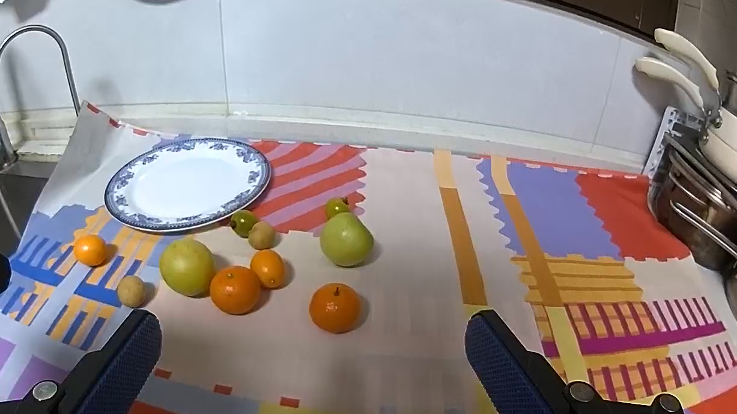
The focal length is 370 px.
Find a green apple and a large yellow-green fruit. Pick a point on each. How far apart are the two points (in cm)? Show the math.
Green apple: pixel (345, 239), depth ≈ 32.6 cm
Large yellow-green fruit: pixel (187, 267), depth ≈ 29.4 cm
Gap in the image plane ≈ 13.5 cm
Depth gap = 32.6 - 29.4 = 3.2 cm
Straight-line distance = sqrt(gap in the image plane^2 + depth gap^2) = sqrt(13.5^2 + 3.2^2) = 13.9 cm
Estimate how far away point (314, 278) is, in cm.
33.7
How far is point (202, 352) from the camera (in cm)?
26.6
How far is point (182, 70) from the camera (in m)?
0.516
